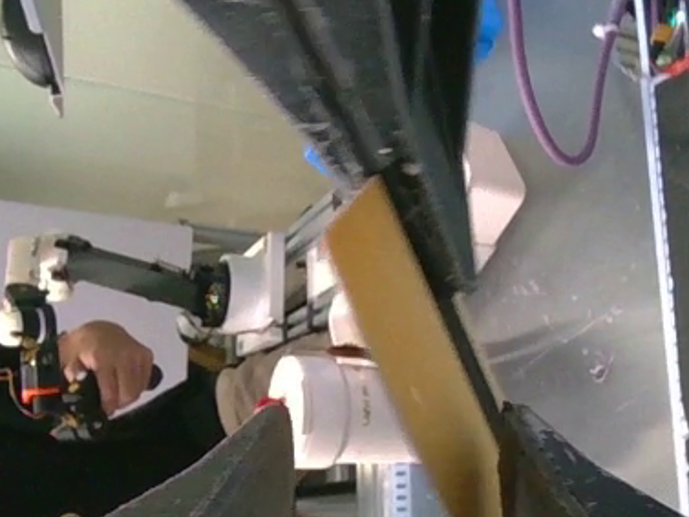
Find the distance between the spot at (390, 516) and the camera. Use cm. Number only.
76.6
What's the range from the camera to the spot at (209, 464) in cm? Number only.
10.6
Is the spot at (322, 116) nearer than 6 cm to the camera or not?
No
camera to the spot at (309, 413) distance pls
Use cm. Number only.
57.5
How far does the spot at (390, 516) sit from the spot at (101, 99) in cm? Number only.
124.6
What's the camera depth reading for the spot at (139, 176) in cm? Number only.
195.8
